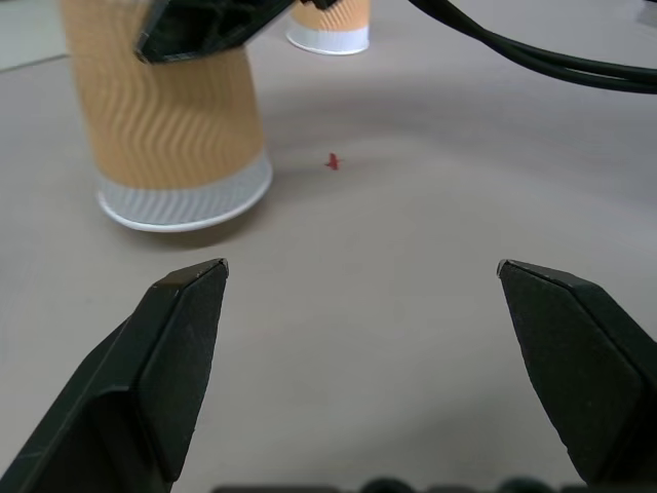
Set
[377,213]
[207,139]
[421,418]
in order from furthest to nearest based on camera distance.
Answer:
[377,213] → [207,139] → [421,418]

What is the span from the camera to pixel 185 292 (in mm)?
75

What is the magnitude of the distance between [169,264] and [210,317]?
88 mm

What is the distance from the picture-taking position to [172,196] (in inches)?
6.50

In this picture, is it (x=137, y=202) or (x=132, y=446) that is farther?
(x=137, y=202)

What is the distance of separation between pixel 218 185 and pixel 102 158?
47 millimetres

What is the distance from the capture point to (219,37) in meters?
0.131

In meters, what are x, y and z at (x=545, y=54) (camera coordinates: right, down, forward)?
(0.108, -0.097, 0.201)

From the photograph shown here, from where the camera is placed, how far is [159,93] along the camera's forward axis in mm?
140

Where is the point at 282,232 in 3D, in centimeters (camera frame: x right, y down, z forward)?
(-2.1, -0.7, 18.4)

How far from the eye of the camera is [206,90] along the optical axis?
5.73 inches

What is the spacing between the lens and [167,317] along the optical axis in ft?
0.224

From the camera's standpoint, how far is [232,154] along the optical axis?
16.7 centimetres

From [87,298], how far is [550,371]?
15.4 centimetres

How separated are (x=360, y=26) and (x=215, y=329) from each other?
29.3cm

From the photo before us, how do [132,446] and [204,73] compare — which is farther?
[204,73]

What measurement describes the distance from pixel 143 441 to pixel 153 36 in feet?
0.389

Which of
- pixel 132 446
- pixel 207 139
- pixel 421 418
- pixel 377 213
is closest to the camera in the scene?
pixel 132 446

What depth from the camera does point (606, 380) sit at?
0.065m

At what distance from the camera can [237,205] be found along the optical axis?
179mm

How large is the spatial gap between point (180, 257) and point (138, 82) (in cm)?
6.9

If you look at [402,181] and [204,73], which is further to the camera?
[402,181]

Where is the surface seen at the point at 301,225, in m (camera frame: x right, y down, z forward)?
(-0.013, -0.011, 0.188)
